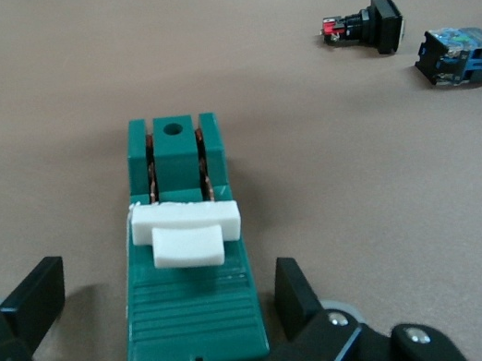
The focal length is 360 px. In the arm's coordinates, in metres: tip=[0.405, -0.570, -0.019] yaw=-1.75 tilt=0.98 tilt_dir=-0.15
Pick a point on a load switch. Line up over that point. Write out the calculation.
Load switch: pixel (192, 287)
Going straight down, the gripper lands at: (168, 278)
Gap right in the image ≈ 0.013 m
Gap up in the image ≈ -0.025 m
Image right, in the arm's axes = (cos(yaw), sin(yaw)) = (cos(-1.75), sin(-1.75)) = (-0.178, -0.984)
Image up, in the arm's axes = (-sin(yaw), cos(yaw)) = (0.984, -0.178)
Move = gap right × image right + gap up × image up = 0.013 × (-0.178, -0.984) + (-0.025) × (0.984, -0.178) = (-0.027, -0.008) m
Target = tip + move = (0.405, -0.570) + (-0.027, -0.008) = (0.378, -0.578) m
Length of the move = √((-0.027)² + (-0.008)²) = 0.028 m
Lined up before moving (within 0.02 m)? 0.028 ≥ 0.02, so no
